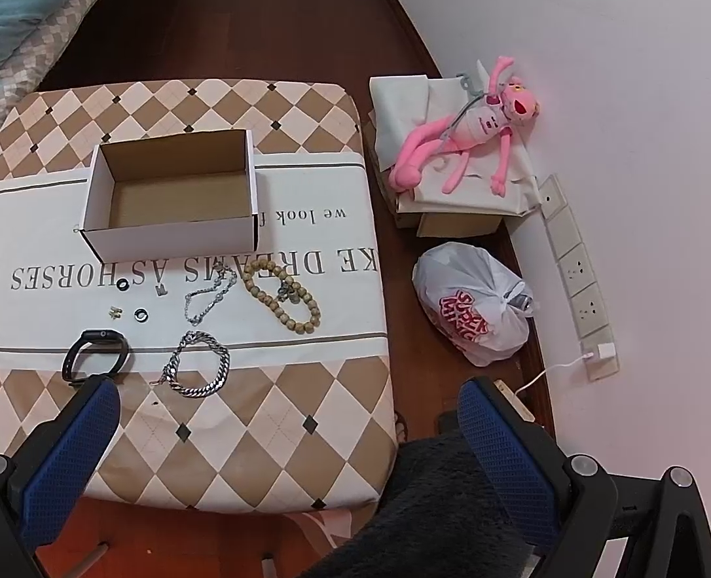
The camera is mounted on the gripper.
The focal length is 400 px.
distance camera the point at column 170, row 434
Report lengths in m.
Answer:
Approx. 0.337 m.
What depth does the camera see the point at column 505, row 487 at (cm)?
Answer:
Approx. 8.6 cm.
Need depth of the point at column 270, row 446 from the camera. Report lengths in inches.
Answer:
Approx. 14.1 in.
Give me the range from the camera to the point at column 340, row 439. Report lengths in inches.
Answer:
Approx. 14.8 in.
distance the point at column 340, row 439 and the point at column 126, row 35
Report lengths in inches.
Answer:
Approx. 65.0 in.
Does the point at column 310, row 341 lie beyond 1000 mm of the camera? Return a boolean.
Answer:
False
